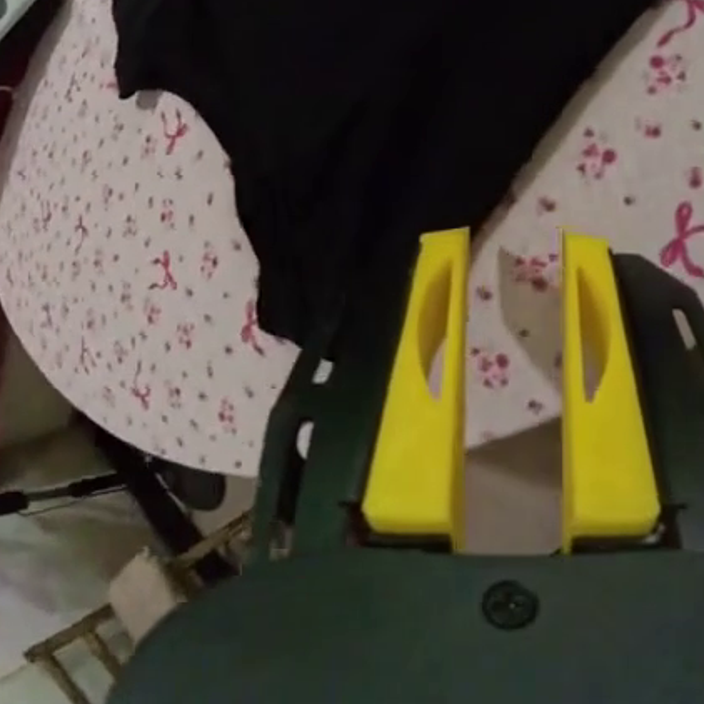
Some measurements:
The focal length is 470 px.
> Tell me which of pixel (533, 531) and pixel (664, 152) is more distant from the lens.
pixel (533, 531)
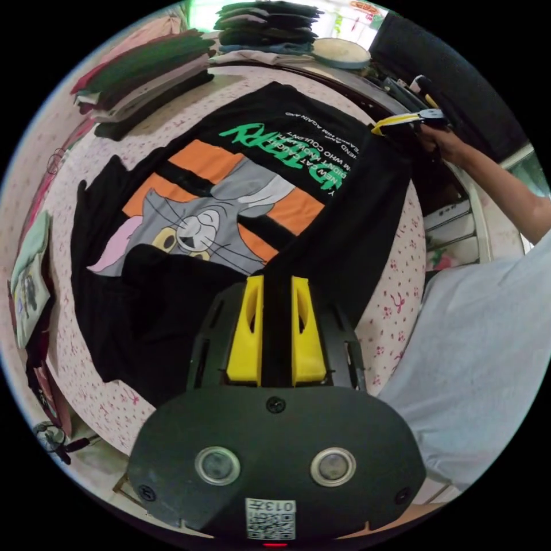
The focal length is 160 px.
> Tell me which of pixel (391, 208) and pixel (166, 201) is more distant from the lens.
pixel (391, 208)
